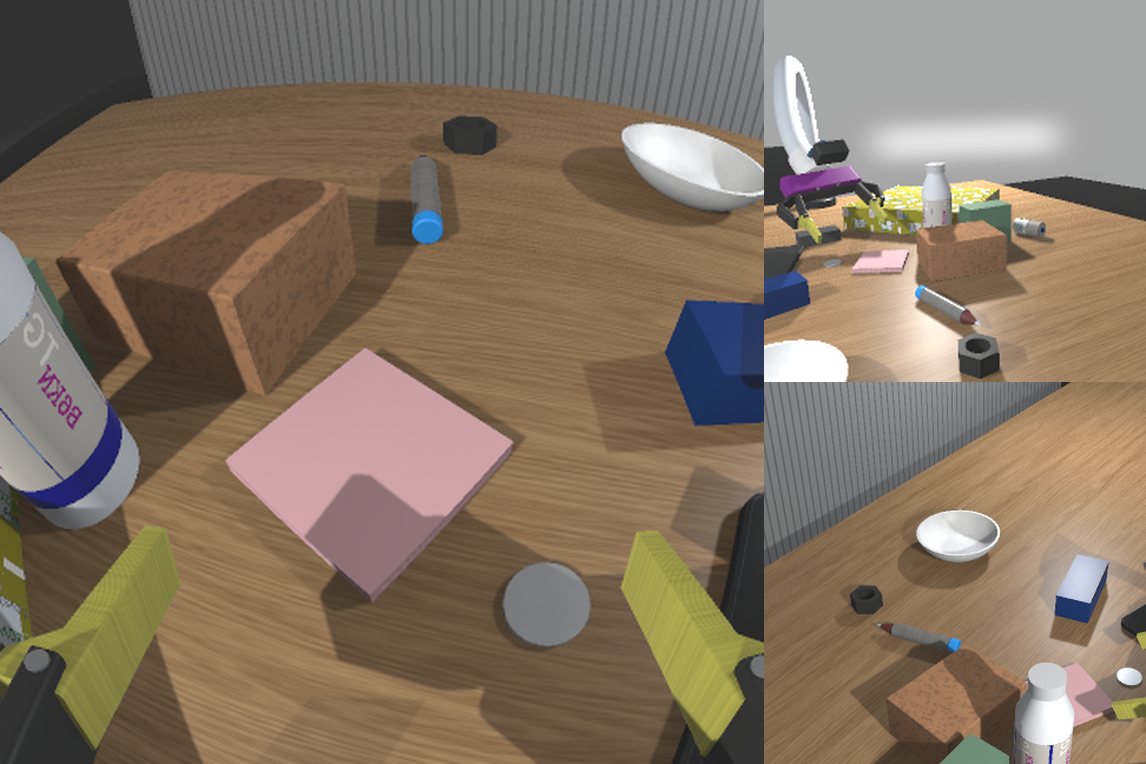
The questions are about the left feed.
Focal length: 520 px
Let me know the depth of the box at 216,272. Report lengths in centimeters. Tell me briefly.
The box at 216,272 sits 16.8 cm from the camera.
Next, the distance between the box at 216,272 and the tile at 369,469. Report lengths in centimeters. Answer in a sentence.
The tile at 369,469 lies at a distance from the box at 216,272 of about 8.3 cm.
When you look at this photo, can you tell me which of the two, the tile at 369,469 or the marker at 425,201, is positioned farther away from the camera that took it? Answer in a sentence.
Of the tile at 369,469 and the marker at 425,201, the one sitting further away is the marker.
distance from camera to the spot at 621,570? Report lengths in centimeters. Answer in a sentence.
The z-distance from the camera to the spot at 621,570 is 13.8 cm.
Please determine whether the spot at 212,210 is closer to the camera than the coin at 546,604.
no
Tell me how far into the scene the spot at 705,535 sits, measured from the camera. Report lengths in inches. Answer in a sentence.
Seen from the camera, the spot at 705,535 lies at a depth of 5.5 in.
